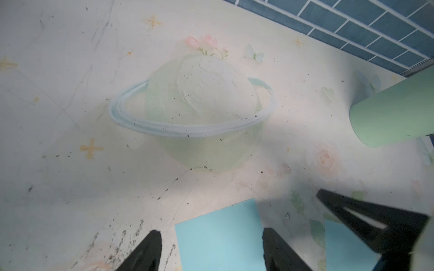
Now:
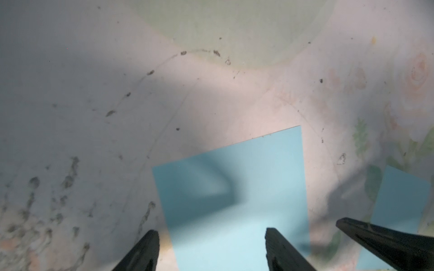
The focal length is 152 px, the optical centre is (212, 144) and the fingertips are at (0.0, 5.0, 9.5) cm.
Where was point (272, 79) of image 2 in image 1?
[233, 175]
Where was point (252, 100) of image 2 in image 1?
[224, 186]
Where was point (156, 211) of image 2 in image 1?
[175, 250]
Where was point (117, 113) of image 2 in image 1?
[161, 198]
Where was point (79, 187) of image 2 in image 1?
[141, 235]
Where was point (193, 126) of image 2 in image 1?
[195, 202]
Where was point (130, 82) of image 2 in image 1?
[168, 184]
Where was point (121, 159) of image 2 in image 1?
[161, 220]
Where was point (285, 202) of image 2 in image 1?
[253, 245]
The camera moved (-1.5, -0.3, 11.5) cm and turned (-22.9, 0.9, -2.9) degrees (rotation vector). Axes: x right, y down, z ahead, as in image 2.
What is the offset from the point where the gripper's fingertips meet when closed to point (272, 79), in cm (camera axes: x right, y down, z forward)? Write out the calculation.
In image 1: (233, 175)
Lens distortion: small
With the camera's turn undone = (233, 175) rotated by (22.9, -0.9, 2.9) degrees = (230, 114)
Parallax in x = 230 - 272 = -42 px
Pixels from centre = 230 - 212 = 18 px
Depth = (focal length · move right - pixels from centre · move ahead) / parallax = (152 · (-1.5) - 18 · 11.5) / (-42) = (-228 - 207) / (-42) = -435 / (-42) = 10.4 cm
Right of the camera ≈ 4.1 cm
Down from the camera ≈ -4.2 cm
From the fingertips = (right, down, depth) - fingertips = (4.1, -4.2, 10.4) - (0.0, 5.0, 9.5) = (4.1, -9.2, 0.9) cm
Between the fingers? no
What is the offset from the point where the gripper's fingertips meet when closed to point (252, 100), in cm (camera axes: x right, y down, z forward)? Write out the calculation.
In image 1: (224, 186)
Lens distortion: small
With the camera's turn undone = (224, 186) rotated by (22.9, -0.9, 2.9) degrees = (221, 125)
Parallax in x = 221 - 252 = -31 px
Pixels from centre = 221 - 212 = 9 px
Depth = (focal length · move right - pixels from centre · move ahead) / parallax = (152 · (-1.5) - 9 · 11.5) / (-31) = (-228 - 103.5) / (-31) = -331.5 / (-31) = 10.7 cm
Right of the camera ≈ 2.9 cm
Down from the camera ≈ -2.9 cm
From the fingertips = (right, down, depth) - fingertips = (2.9, -2.9, 10.7) - (0.0, 5.0, 9.5) = (2.9, -7.9, 1.2) cm
Between the fingers? no
